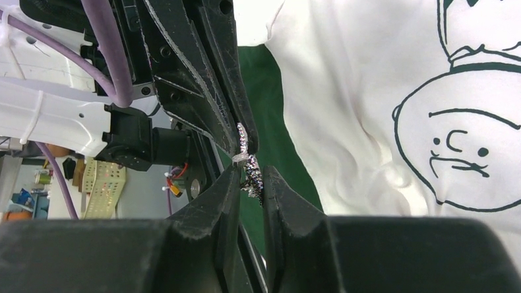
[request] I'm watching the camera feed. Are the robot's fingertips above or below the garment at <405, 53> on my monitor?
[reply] Below.
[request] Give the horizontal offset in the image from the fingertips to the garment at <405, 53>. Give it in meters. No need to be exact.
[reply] Right 0.12 metres.
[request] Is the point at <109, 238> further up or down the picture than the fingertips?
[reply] Down.
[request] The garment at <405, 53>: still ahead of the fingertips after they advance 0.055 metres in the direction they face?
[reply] Yes.
